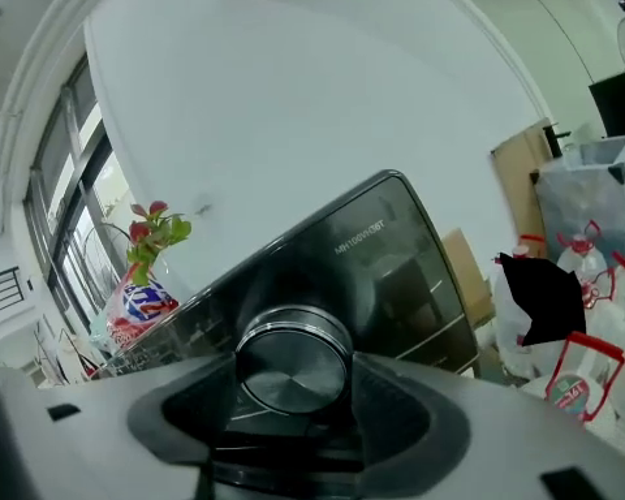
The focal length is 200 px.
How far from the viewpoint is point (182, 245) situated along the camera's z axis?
211mm

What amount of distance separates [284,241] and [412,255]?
6.9 centimetres

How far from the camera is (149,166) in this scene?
860 millimetres

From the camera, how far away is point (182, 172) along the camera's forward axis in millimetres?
864

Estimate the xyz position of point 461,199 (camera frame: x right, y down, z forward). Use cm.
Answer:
(66.1, -22.5, 76.3)

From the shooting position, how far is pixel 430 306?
0.10 metres

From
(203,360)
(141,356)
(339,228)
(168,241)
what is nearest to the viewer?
(203,360)

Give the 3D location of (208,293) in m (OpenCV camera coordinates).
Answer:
(-0.063, 0.027, 0.109)

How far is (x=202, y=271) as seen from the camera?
22.2cm

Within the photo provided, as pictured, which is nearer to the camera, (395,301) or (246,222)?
(395,301)

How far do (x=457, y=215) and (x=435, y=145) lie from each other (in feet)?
1.04

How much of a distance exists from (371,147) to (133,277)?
883 millimetres

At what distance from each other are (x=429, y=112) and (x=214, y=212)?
43.02 inches

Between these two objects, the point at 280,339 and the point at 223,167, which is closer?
the point at 280,339

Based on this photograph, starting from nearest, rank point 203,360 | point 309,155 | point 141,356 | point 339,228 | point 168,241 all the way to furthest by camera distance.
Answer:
point 203,360 → point 339,228 → point 141,356 → point 168,241 → point 309,155

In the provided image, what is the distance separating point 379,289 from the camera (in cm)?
10.4

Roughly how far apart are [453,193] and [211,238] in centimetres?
116.1

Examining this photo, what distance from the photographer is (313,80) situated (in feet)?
2.40

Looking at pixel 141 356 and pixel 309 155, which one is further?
pixel 309 155

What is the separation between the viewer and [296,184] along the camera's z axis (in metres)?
0.84

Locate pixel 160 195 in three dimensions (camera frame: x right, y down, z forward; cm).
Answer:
(-83.3, -31.3, 89.3)

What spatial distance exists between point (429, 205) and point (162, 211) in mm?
911

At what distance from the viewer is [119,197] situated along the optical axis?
4.145 ft
